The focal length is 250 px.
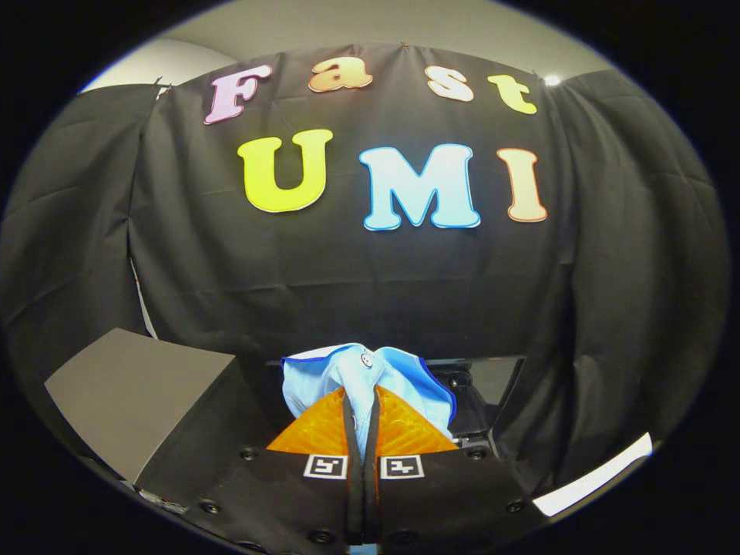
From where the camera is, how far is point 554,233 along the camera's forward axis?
27.28 inches

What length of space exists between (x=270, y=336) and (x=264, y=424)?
528mm

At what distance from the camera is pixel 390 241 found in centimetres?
74.5

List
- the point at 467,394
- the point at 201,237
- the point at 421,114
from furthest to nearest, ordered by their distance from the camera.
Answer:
1. the point at 201,237
2. the point at 421,114
3. the point at 467,394

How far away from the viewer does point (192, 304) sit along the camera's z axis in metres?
0.763

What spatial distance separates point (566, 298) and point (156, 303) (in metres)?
1.498

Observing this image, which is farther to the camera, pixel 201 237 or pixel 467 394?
pixel 201 237

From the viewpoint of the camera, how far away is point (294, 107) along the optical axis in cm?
65.7

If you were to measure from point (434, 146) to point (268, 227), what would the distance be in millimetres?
604

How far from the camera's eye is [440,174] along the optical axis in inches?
26.72

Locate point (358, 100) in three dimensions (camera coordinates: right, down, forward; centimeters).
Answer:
(-3.7, -68.7, 64.7)

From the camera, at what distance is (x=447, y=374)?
289 millimetres

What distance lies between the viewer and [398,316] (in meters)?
0.800

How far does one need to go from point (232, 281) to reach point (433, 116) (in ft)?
3.061

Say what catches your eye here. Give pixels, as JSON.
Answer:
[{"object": "light blue garment", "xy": [361, 369]}, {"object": "white strip", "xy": [595, 474]}]

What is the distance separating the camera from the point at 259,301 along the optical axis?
80.9cm

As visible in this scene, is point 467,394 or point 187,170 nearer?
point 467,394

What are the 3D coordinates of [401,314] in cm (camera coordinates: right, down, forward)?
(10.3, 13.4, 79.7)
